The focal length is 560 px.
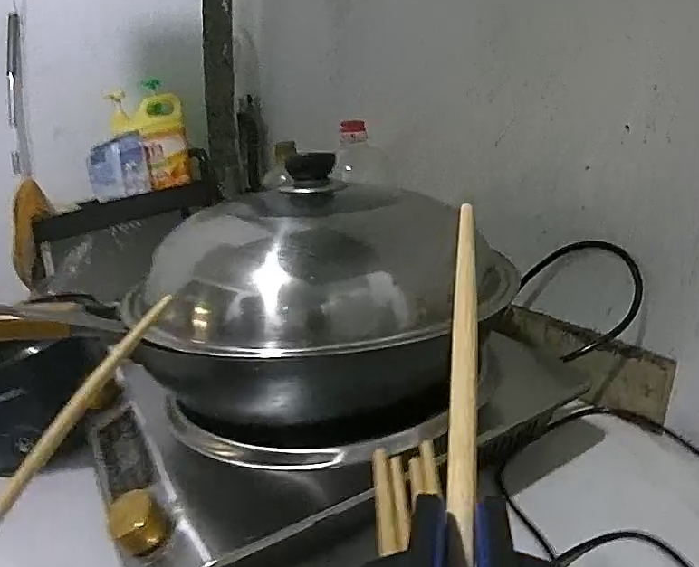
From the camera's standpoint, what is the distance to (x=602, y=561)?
1.096 feet

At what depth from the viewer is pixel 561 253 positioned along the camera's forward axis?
0.550 meters

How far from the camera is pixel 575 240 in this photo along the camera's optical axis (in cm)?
53.7

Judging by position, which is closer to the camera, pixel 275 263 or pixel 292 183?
pixel 275 263

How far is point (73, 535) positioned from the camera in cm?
41.6

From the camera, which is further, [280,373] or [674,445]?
[674,445]

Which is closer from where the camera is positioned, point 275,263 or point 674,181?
point 275,263

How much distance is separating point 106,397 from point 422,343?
1.072 ft

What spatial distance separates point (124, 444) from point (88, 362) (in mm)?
169

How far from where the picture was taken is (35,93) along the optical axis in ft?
3.292

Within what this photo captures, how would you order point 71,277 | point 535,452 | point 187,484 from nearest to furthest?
point 187,484 < point 535,452 < point 71,277

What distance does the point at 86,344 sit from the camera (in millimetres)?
555

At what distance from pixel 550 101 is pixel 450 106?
153 millimetres

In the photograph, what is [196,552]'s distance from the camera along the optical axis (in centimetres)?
29.4

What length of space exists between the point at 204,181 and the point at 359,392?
2.683 ft

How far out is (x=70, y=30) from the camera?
0.999m

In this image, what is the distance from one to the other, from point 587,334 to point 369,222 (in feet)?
0.945

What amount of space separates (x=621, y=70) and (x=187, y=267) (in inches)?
16.25

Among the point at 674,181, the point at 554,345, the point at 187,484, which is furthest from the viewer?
the point at 554,345

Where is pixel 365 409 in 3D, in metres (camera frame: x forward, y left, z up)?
(0.360, -0.010, -0.082)

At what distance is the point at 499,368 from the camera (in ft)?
1.506

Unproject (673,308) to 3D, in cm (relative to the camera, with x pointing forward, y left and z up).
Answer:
(45.1, -29.7, -1.7)

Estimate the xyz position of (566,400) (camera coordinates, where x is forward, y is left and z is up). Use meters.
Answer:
(0.415, -0.174, -0.093)
